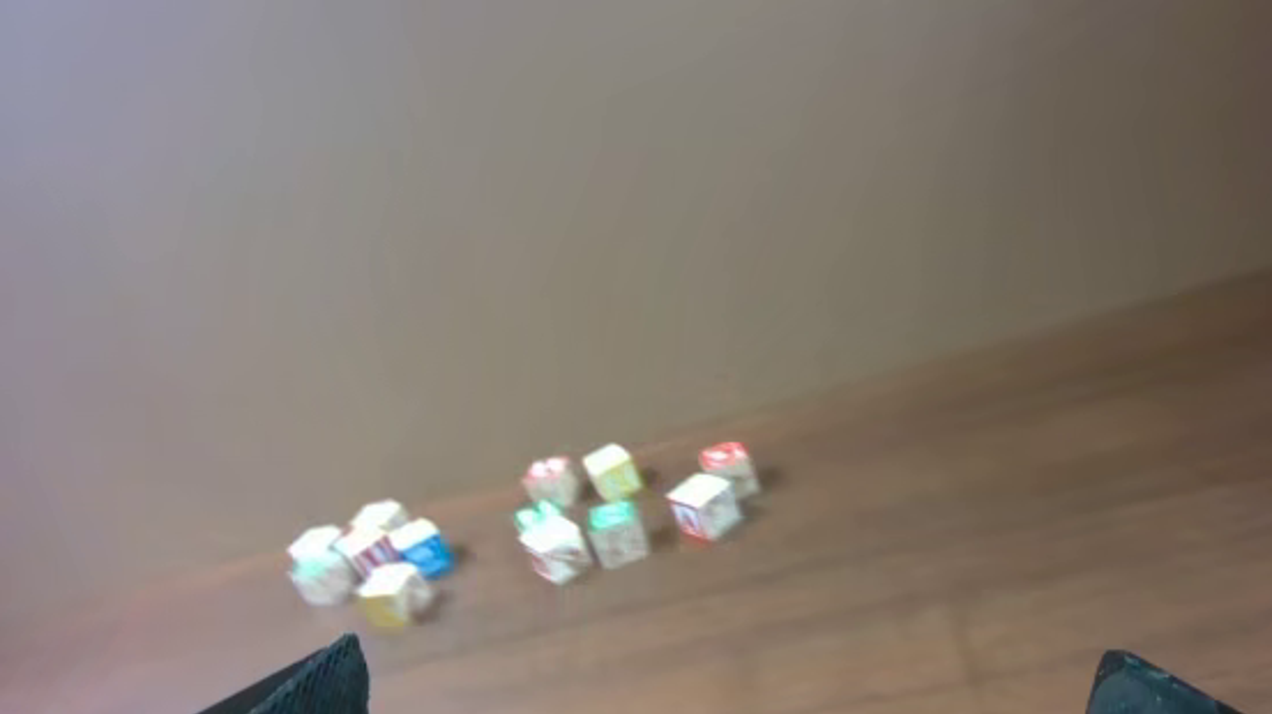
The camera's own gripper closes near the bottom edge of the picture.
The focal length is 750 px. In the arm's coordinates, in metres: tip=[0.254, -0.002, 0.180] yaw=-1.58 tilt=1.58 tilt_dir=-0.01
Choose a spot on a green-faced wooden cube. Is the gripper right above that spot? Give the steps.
Green-faced wooden cube: pixel (614, 528)
Spot straight below the gripper: below the picture
Error right in the picture ≈ -0.127 m
Error up in the picture ≈ 0.334 m
Picture right, in the arm's axes = (cos(yaw), sin(yaw)) = (cos(-1.58), sin(-1.58)) = (-0.009, -1.000)
Picture up, in the arm's axes = (-sin(yaw), cos(yaw)) = (1.000, -0.009)
Move = error right × picture right + error up × picture up = -0.127 × (-0.009, -1.000) + 0.334 × (1.000, -0.009) = (0.335, 0.124) m
New position = tip + move = (0.254, -0.002) + (0.335, 0.124) = (0.589, 0.122) m
Distance to move = √(0.335² + 0.124²) = 0.357 m
Lined up (within 0.02 m)? 0.357 ≥ 0.02, so no
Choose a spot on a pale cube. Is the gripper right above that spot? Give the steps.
Pale cube: pixel (701, 498)
Spot straight below the gripper: below the picture
Error right in the picture ≈ -0.068 m
Error up in the picture ≈ 0.338 m
Picture right, in the arm's axes = (cos(yaw), sin(yaw)) = (cos(-1.58), sin(-1.58)) = (-0.009, -1.000)
Picture up, in the arm's axes = (-sin(yaw), cos(yaw)) = (1.000, -0.009)
Move = error right × picture right + error up × picture up = -0.068 × (-0.009, -1.000) + 0.338 × (1.000, -0.009) = (0.339, 0.065) m
New position = tip + move = (0.254, -0.002) + (0.339, 0.065) = (0.593, 0.063) m
Distance to move = √(0.339² + 0.065²) = 0.345 m
Lined up (within 0.02 m)? 0.345 ≥ 0.02, so no
